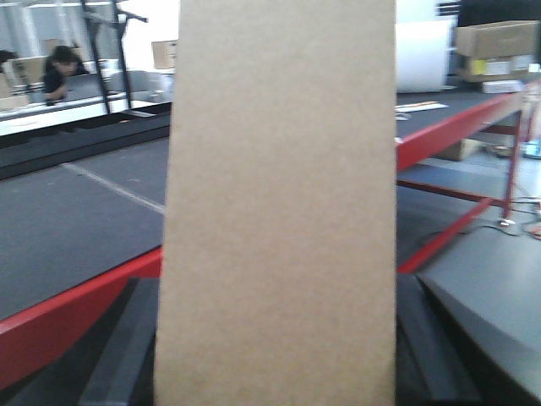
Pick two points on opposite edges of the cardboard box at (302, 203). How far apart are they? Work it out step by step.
Real span ≈ 4.9 cm
Edge pixels: (166, 203), (395, 203)
Span in pixels = 395 - 166 = 229 px
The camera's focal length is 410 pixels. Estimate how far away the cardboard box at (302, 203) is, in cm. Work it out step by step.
Distance from the camera = focal length · real span / span in pixels = 410 · 4.9 / 229 = 8.8 cm
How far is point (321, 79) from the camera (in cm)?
8.9
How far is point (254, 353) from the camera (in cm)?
8.3
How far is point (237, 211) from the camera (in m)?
0.086
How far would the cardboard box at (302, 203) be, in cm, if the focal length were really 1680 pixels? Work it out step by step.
Distance from the camera = focal length · real span / span in pixels = 1680 · 4.9 / 229 = 35.9 cm
